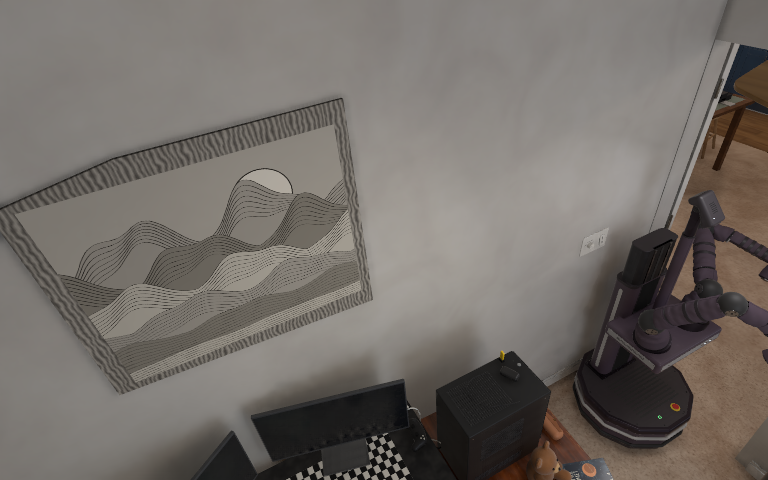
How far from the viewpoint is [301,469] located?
6.296 ft

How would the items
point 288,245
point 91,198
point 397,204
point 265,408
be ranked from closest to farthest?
point 91,198, point 288,245, point 397,204, point 265,408

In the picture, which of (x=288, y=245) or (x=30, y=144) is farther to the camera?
(x=288, y=245)

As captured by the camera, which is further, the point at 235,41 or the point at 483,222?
the point at 483,222

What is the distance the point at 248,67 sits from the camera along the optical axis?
3.665ft

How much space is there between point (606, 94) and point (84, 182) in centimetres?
177.2

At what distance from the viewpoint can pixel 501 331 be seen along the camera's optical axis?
2.336 meters

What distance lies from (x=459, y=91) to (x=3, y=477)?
1.892 m

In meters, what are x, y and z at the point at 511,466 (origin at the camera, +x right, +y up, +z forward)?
(0.559, -0.993, 1.977)

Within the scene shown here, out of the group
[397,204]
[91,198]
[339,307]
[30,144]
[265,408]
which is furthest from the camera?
[265,408]

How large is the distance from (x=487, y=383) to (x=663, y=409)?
54.04 inches

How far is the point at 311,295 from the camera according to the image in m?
1.592

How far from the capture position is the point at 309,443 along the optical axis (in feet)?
6.042

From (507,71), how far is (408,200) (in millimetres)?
533

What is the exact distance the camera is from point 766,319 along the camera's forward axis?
175.2cm

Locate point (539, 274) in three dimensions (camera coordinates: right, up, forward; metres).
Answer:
(0.764, -0.169, 2.214)

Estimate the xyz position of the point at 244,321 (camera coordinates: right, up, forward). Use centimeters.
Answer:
(-46.9, -27.4, 151.7)

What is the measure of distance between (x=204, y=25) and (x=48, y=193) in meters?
0.534

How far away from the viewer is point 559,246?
2164mm

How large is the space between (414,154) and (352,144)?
0.762 ft

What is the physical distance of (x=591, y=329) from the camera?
281.8 centimetres

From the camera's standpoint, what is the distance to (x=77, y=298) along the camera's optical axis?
121.6 cm
